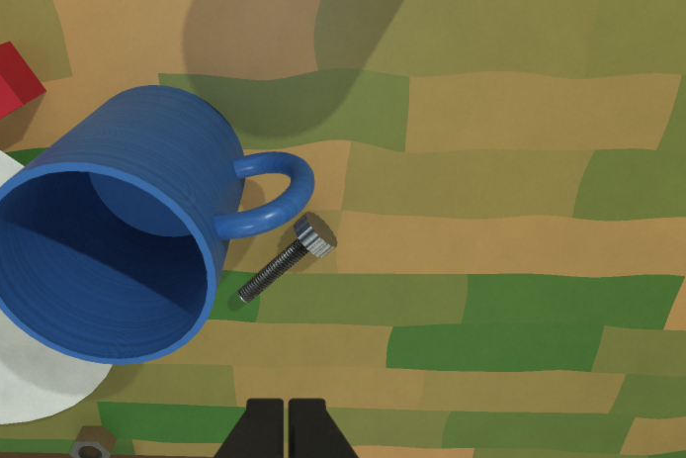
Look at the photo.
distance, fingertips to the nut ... 29 centimeters
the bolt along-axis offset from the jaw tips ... 15 centimeters
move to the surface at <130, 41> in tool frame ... left by 7 centimeters, then up by 6 centimeters, then forward by 17 centimeters
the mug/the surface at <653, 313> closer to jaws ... the mug
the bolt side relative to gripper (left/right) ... right
